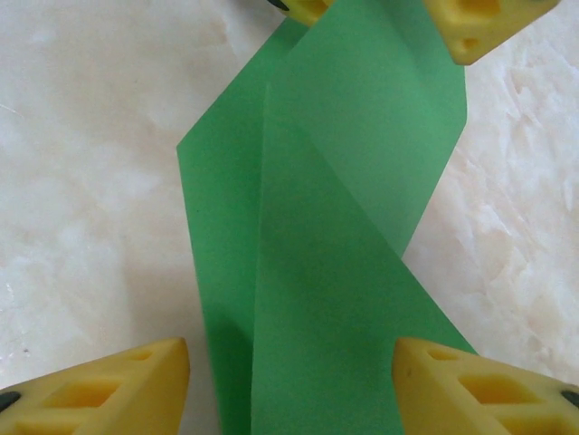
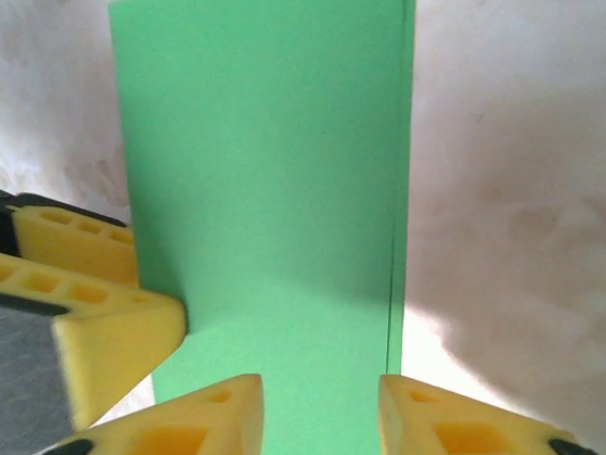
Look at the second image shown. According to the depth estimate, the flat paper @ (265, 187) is 11.5 centimeters from the camera.
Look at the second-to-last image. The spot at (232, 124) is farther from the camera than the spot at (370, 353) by 2.5 centimeters.
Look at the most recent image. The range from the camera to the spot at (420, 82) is 9.1 centimeters.
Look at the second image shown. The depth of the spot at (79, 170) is 20.2 centimeters.
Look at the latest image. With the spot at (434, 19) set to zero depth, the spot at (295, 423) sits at 4.3 centimeters.
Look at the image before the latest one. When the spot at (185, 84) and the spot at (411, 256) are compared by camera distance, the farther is the spot at (411, 256).
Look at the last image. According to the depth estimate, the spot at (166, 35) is 11.8 centimeters from the camera.
